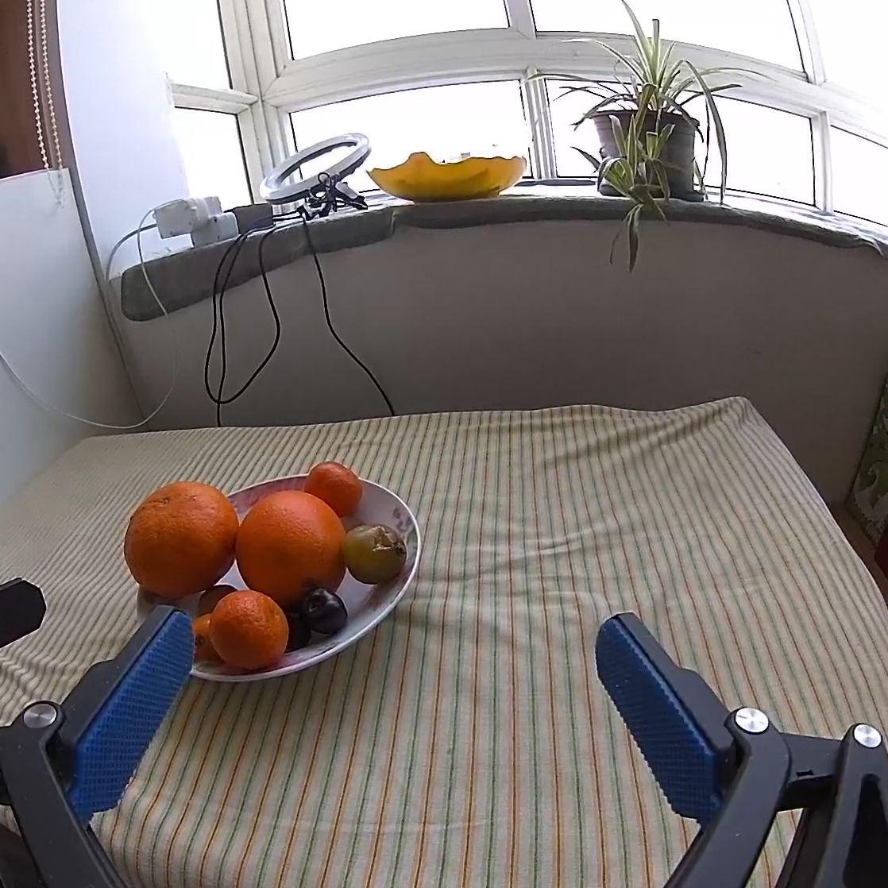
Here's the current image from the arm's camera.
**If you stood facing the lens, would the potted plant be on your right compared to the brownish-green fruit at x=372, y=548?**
no

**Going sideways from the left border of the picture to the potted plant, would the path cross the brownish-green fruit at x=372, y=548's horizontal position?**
yes

